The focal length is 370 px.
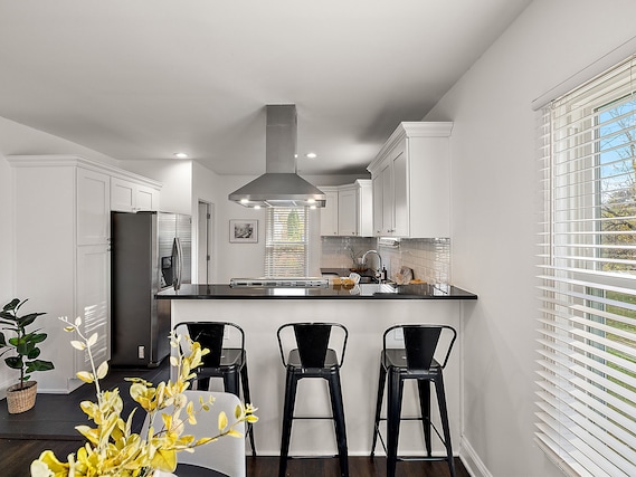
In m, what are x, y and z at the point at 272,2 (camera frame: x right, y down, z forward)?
(-0.21, -1.09, 1.70)

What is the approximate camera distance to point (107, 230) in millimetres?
3932

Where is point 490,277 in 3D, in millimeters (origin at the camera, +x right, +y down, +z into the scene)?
(1003, 228, 2160)

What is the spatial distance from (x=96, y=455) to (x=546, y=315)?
1.71 metres

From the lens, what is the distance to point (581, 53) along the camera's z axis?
55.0 inches

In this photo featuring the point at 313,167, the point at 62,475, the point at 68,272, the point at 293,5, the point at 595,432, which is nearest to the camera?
the point at 62,475

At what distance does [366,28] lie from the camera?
191 centimetres

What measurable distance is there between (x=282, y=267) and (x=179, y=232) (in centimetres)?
212

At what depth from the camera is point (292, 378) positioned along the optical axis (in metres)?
2.19

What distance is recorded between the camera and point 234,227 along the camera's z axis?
634 cm

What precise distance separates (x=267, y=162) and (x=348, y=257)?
3.56 meters

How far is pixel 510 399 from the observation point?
6.30 ft

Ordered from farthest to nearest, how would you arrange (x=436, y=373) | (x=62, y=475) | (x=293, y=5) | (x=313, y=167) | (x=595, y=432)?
(x=313, y=167)
(x=436, y=373)
(x=293, y=5)
(x=595, y=432)
(x=62, y=475)

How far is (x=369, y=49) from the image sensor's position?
6.97 feet

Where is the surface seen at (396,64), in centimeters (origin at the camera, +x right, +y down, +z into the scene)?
(49, -109, 231)

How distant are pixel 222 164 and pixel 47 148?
214 cm

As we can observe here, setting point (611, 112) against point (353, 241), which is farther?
point (353, 241)

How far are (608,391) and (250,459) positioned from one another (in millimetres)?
2155

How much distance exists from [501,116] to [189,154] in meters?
3.89

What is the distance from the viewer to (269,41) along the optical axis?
2036 millimetres

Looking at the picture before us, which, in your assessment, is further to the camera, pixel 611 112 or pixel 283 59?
pixel 283 59

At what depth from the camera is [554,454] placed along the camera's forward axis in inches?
58.2

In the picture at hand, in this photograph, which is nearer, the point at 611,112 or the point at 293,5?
the point at 611,112
